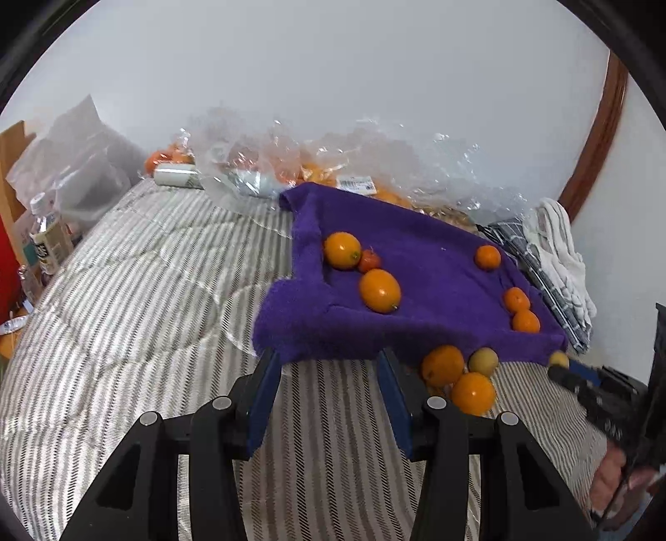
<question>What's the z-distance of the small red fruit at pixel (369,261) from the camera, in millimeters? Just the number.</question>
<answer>232</answer>
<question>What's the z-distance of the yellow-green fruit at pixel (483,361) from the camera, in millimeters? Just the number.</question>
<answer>178</answer>
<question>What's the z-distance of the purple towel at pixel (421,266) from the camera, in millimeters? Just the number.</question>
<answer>285</answer>
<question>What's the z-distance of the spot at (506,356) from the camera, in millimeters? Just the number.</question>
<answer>206</answer>
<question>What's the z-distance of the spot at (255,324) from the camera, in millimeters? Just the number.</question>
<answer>142</answer>
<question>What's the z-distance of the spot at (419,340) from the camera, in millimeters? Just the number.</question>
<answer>166</answer>
